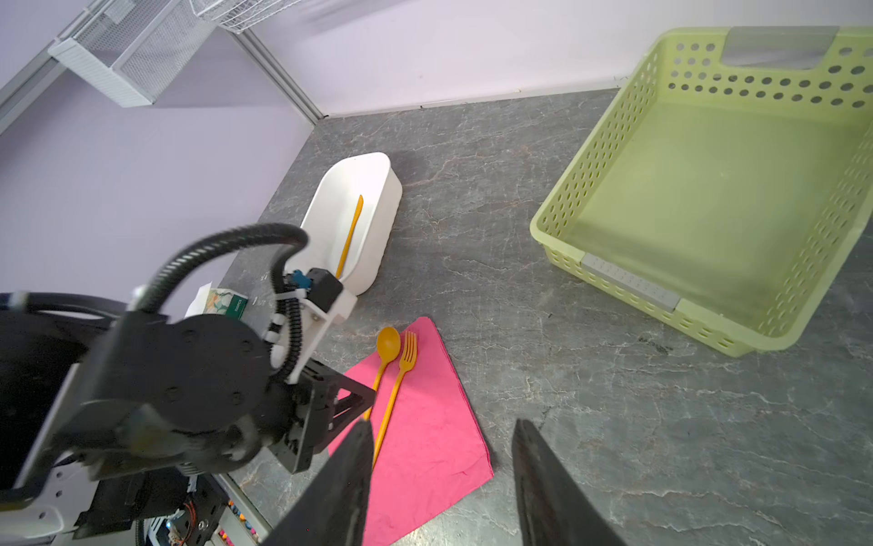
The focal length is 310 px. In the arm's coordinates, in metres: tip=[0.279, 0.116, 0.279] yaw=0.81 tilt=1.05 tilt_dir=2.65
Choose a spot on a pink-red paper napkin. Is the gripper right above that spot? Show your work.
Pink-red paper napkin: pixel (434, 459)
Spot straight below the gripper: (552, 447)
Gap right in the image ≈ -0.129 m
Gap up in the image ≈ -0.011 m
Image right, in the arm's axes = (cos(yaw), sin(yaw)) = (cos(0.81), sin(0.81)) = (0.689, 0.724)
Image up, in the arm's axes = (-sin(yaw), cos(yaw)) = (-0.724, 0.689)
Move = gap right × image right + gap up × image up = -0.129 × (0.689, 0.724) + (-0.011) × (-0.724, 0.689) = (-0.081, -0.101) m
Target = tip + move = (0.279, 0.116) + (-0.081, -0.101) = (0.198, 0.015) m
Length of the move = √((-0.081)² + (-0.101)²) = 0.129 m
Lined up (within 0.02 m)? 0.129 ≥ 0.02, so no
